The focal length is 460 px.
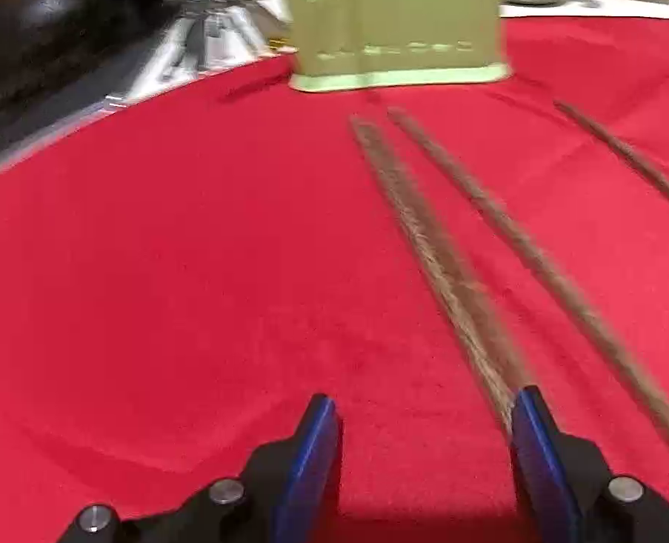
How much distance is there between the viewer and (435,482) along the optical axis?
11.8cm

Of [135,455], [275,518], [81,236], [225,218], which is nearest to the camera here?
[275,518]

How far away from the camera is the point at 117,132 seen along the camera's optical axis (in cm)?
31.3

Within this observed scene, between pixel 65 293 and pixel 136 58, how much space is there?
1.117 feet

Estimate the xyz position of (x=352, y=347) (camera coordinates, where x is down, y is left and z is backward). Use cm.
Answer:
(2.6, -0.6, -15.4)

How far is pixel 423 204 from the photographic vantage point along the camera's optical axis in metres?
0.191

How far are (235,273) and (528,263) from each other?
0.117 m

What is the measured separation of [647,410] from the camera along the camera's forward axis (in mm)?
113

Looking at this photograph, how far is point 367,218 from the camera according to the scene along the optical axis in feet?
0.635

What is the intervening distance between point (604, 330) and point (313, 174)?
0.493ft

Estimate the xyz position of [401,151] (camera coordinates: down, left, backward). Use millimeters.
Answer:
(-60, -32, -221)

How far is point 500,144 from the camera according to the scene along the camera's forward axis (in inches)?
8.37

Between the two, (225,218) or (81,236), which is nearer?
(225,218)

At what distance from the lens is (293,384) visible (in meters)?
0.149

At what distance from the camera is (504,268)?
16.2 cm

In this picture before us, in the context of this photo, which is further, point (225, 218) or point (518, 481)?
point (225, 218)

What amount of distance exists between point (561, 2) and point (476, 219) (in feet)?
1.195

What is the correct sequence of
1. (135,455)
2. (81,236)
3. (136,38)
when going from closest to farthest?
(135,455) → (81,236) → (136,38)

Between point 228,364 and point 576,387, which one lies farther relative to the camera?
point 228,364

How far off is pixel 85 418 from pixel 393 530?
4.92 inches

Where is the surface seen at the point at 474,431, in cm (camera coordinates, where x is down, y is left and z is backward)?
(4.8, -4.0, -12.5)

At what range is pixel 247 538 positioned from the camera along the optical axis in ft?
0.228

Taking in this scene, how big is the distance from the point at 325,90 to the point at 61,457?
0.251m
